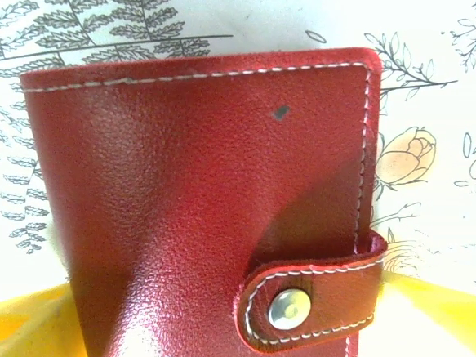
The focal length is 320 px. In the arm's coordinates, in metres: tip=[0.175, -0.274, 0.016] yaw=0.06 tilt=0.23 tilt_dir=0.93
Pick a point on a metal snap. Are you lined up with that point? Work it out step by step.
Metal snap: at (289, 309)
Spot straight below the gripper: (232, 290)
Offset right in the image ≈ 0.010 m
Offset up in the image ≈ 0.010 m (as if seen from straight overhead; perspective puts the point's pixel below the landing spot)
Image right, in the arm's axes = (cos(yaw), sin(yaw)) = (cos(0.06), sin(0.06)) = (0.998, 0.060)
Image up, in the arm's axes = (-sin(yaw), cos(yaw)) = (-0.060, 0.998)
Move = offset right × image right + offset up × image up = 0.010 × (0.998, 0.060) + 0.010 × (-0.060, 0.998) = (0.009, 0.011) m
Goal = tip + move = (0.175, -0.274) + (0.009, 0.011) = (0.184, -0.263) m
Distance to move = √(0.009² + 0.011²) = 0.014 m
Lined up (within 0.02 m)? 0.014 < 0.02, so yes
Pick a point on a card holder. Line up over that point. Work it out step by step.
Card holder: at (207, 198)
Spot straight below the gripper: (232, 290)
Offset right in the image ≈ -0.008 m
Offset up in the image ≈ 0.037 m
Image right, in the arm's axes = (cos(yaw), sin(yaw)) = (cos(0.06), sin(0.06)) = (0.998, 0.060)
Image up, in the arm's axes = (-sin(yaw), cos(yaw)) = (-0.060, 0.998)
Move = offset right × image right + offset up × image up = -0.008 × (0.998, 0.060) + 0.037 × (-0.060, 0.998) = (-0.010, 0.036) m
Goal = tip + move = (0.175, -0.274) + (-0.010, 0.036) = (0.165, -0.238) m
Distance to move = √((-0.010)² + 0.036²) = 0.037 m
Lined up to begin with (within 0.02 m)? 0.037 ≥ 0.02, so no
